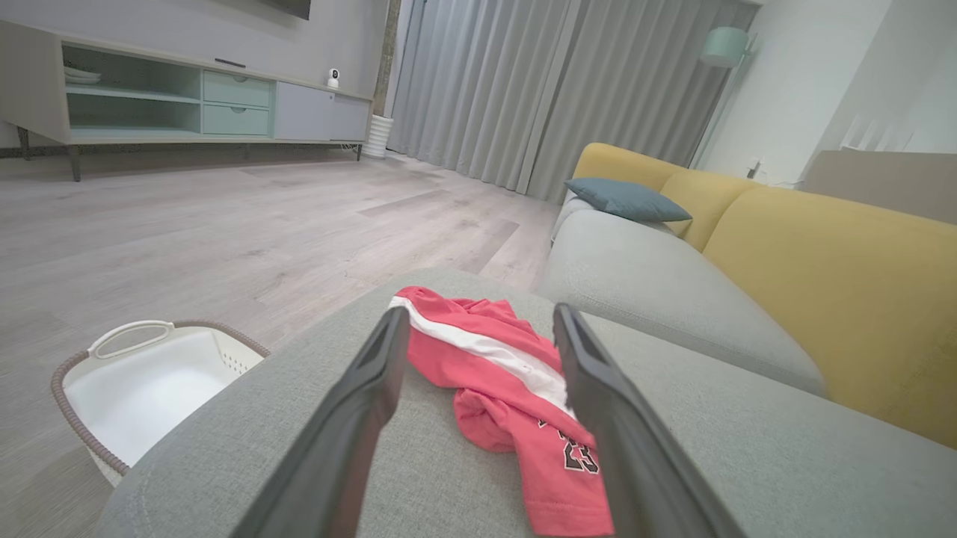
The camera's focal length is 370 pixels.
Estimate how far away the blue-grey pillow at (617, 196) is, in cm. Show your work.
Actual span ≈ 64.3 cm
Edges: (566, 182), (691, 218)
Apparent span = sqrt((691 - 566)^2 + (218 - 182)^2) = 130 px
Depth = focal length * actual span / apparent span = 370 * 64.3 / 130 = 183.0 cm
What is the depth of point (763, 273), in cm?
109.0
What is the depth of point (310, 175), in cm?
223.3
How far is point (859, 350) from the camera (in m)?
0.677
